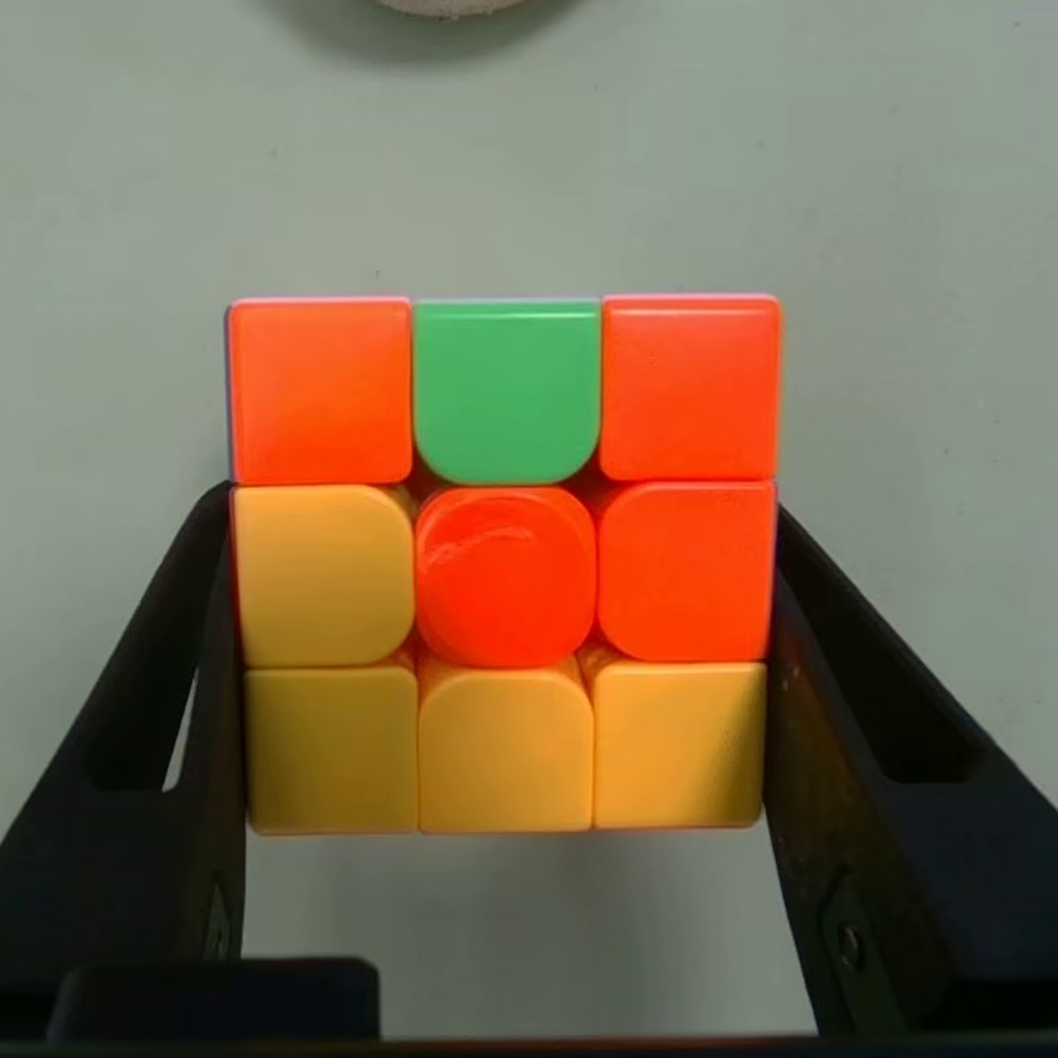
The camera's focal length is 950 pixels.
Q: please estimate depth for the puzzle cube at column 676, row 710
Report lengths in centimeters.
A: 10.7 cm.
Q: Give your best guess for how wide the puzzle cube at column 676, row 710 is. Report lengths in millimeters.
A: 19 mm.
